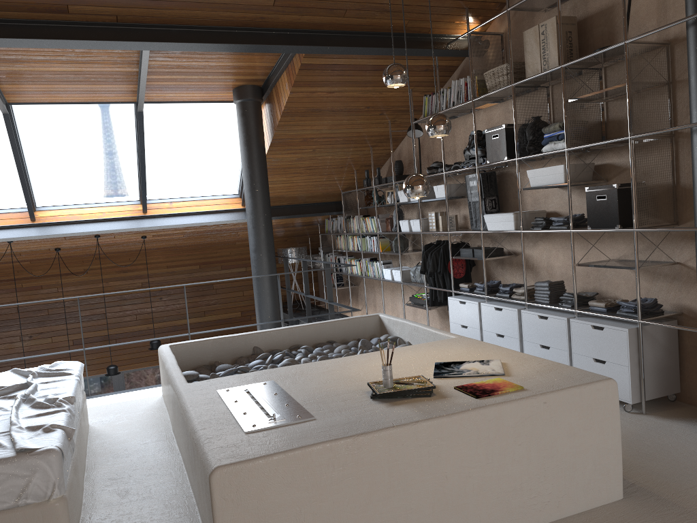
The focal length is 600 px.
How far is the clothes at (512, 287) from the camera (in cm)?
528.1
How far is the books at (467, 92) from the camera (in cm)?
562.1
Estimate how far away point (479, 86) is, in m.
5.360
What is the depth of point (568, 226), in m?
4.519
